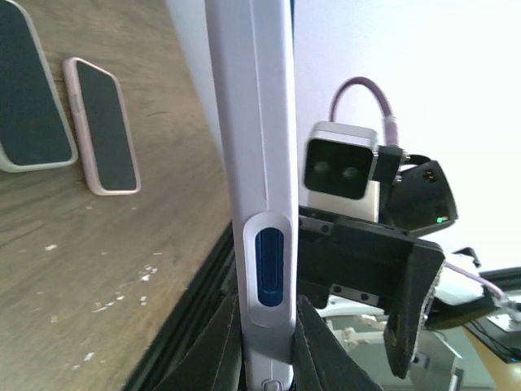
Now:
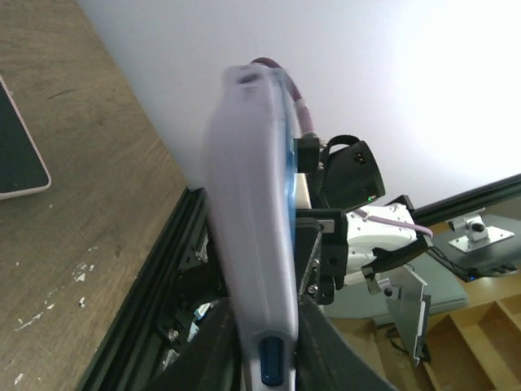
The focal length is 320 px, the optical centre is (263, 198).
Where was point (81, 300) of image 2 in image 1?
[142, 299]
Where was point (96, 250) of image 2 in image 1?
[160, 255]
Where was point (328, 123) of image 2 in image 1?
hidden
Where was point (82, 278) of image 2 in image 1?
[146, 279]
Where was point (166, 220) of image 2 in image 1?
[215, 241]
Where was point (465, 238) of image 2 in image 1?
[506, 316]
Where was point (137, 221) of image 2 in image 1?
[194, 237]
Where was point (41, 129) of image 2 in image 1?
[137, 141]
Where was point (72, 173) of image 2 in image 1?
[152, 183]
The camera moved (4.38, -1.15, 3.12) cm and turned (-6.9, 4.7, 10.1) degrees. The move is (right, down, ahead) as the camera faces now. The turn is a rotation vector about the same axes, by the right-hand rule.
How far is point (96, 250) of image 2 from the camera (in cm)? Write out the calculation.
Match in image 1: (160, 255)
Lens distortion: small
Corrected for the turn = (160, 255) rotated by (6.9, -4.7, -10.1) degrees = (141, 237)
Parallax in x = 141 − 96 = 45 px
Pixels from centre = 141 − 263 = -122 px
Depth = (focal length × move right − pixels from centre × move ahead) / parallax = (320 × 4.38 − (-122) × 3.12) / 45 = (1401.6 − (-380.64)) / 45 = 1782.24 / 45 = 39.6 cm
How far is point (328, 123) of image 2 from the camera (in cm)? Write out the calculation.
Match in image 1: hidden, so can't triangulate
Depth by eye ≈ 71.2 cm
